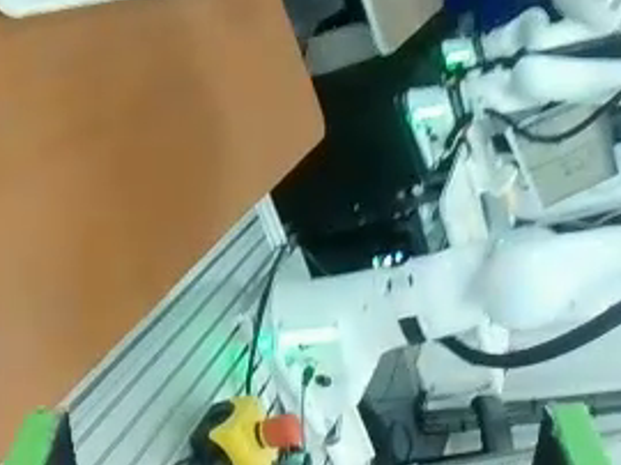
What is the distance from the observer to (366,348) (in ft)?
3.495

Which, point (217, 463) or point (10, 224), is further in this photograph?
point (217, 463)

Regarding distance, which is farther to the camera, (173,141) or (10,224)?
(173,141)

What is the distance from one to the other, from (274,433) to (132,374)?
177 mm

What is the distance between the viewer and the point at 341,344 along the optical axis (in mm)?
1062

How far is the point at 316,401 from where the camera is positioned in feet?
3.562

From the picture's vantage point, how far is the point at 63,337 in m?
0.580

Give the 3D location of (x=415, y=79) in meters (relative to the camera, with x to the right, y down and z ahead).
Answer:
(0.273, -0.397, 2.134)

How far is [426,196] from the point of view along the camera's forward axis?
83.14 inches

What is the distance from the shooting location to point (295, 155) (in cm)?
108.5

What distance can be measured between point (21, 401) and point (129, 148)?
0.892ft

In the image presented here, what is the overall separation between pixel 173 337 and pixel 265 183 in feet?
0.707

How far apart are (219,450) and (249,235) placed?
13.25 inches

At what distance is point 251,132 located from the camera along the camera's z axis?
967 mm

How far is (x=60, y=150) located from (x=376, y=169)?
155.2 cm

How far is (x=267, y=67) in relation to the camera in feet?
3.507

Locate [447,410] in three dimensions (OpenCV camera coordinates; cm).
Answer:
(48.4, 63.2, 288.2)

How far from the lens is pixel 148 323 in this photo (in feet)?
2.746

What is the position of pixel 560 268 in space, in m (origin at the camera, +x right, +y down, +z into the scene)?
(0.285, 0.042, 0.923)

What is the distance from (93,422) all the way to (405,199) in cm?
150.9
